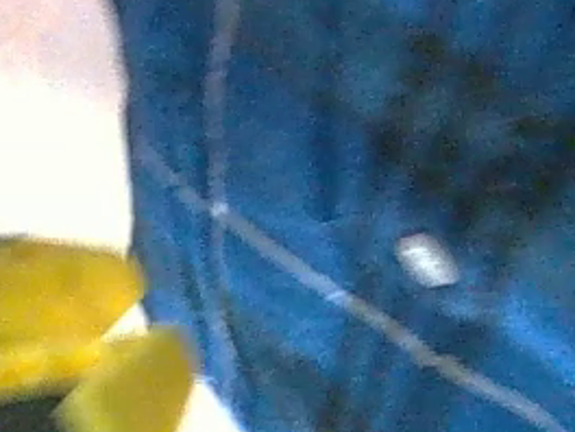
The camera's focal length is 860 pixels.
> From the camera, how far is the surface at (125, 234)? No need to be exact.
46 centimetres.
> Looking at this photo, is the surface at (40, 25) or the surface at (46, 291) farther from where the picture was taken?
The surface at (40, 25).
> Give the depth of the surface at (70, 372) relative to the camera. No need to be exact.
18 centimetres.
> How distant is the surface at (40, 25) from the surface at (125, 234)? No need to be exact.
12 centimetres.
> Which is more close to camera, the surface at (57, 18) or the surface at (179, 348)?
The surface at (179, 348).
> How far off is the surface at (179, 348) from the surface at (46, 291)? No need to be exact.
6 centimetres.
